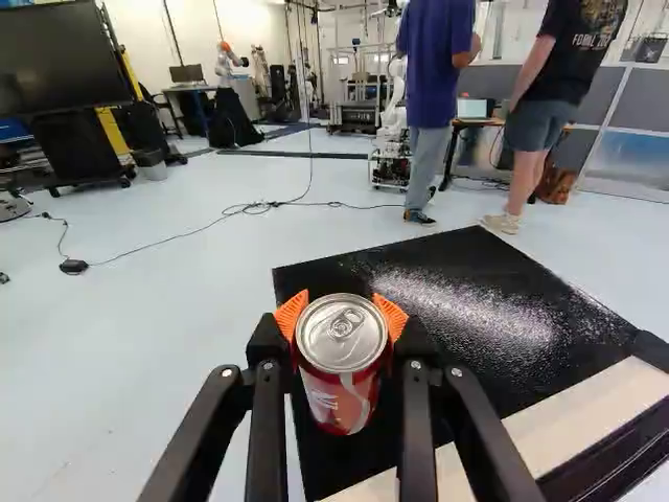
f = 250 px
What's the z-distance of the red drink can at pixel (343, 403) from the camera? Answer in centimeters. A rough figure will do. about 17 centimeters
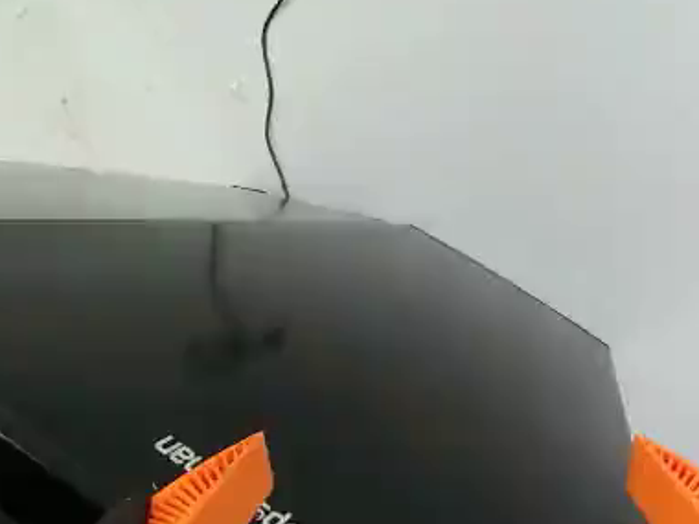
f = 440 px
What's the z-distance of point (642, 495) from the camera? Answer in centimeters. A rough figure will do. about 14 centimeters
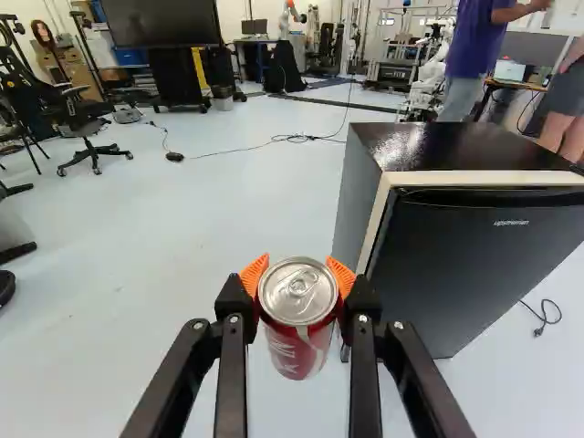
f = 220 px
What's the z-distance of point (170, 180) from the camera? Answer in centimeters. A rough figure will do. about 203 centimeters
